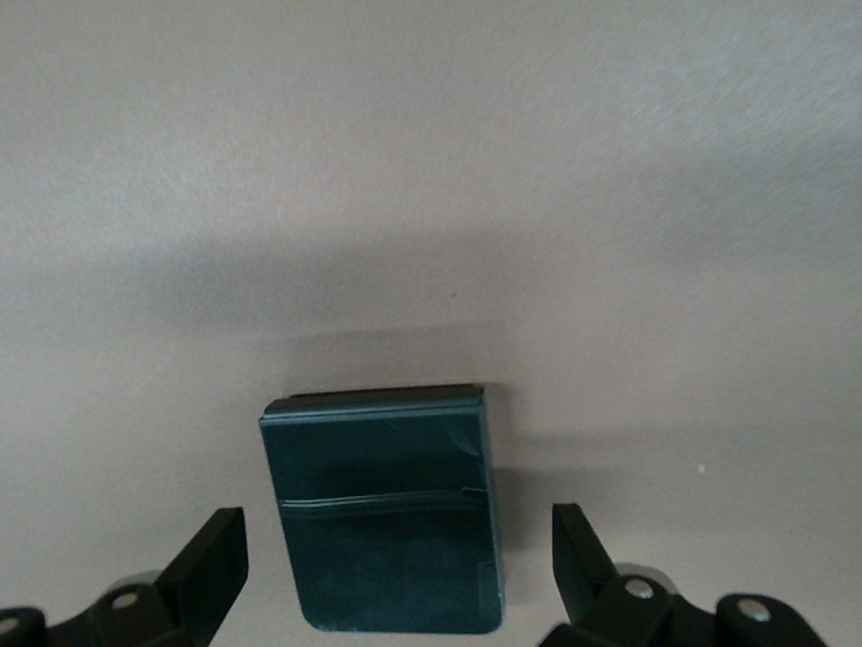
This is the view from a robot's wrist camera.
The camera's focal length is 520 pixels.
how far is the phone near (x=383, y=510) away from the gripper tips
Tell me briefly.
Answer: From the end effector fingertips to the phone near (x=383, y=510) it is 6 mm.
